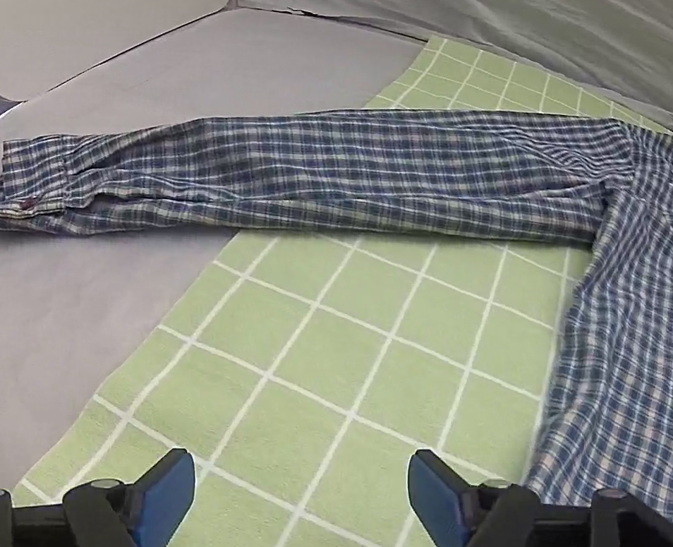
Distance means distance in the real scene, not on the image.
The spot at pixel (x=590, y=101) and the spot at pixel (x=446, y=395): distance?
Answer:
~42.5 cm.
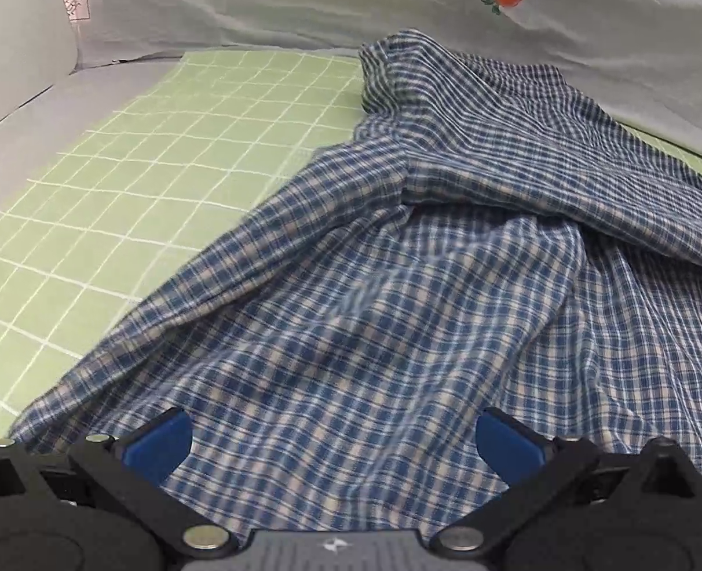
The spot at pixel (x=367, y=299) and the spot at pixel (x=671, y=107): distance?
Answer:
~59.6 cm.
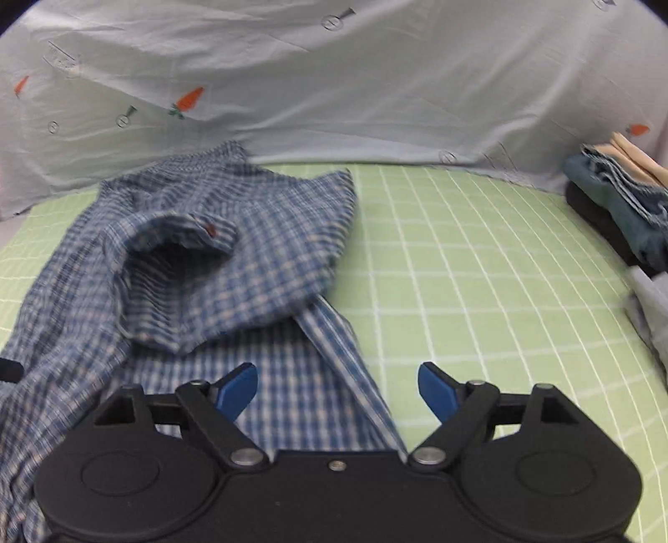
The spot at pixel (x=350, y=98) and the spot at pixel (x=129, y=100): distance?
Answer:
~38.8 cm.
